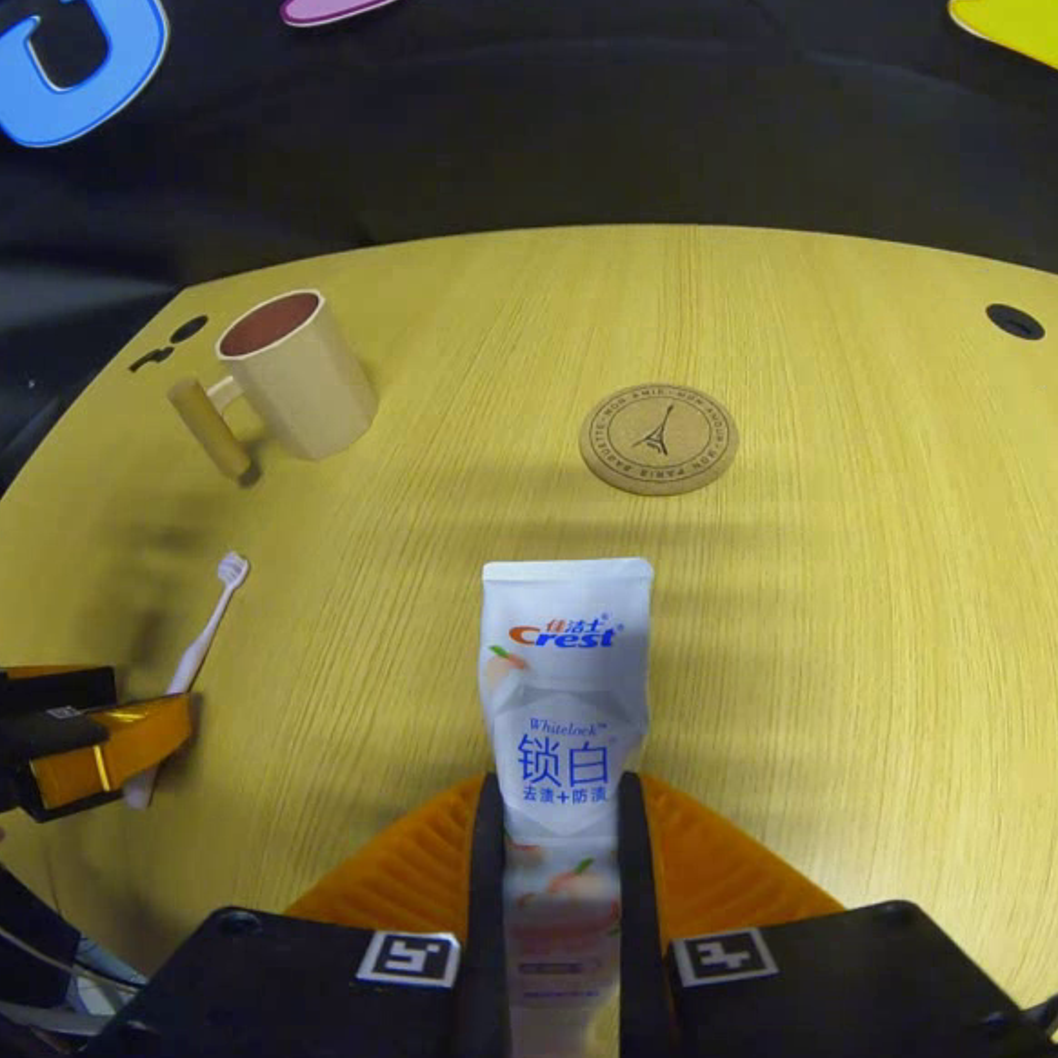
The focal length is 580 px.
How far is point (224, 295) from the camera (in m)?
0.58
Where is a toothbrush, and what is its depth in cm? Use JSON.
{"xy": [233, 564], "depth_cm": 31.2}
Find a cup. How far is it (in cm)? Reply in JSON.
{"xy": [282, 349], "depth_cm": 29.1}
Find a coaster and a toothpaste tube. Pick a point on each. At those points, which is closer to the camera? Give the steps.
Coaster: pixel (662, 437), depth ≈ 33.9 cm
Toothpaste tube: pixel (564, 609), depth ≈ 13.4 cm
Depths: 13.4 < 33.9
Answer: toothpaste tube
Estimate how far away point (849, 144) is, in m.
0.34
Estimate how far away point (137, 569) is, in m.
0.34
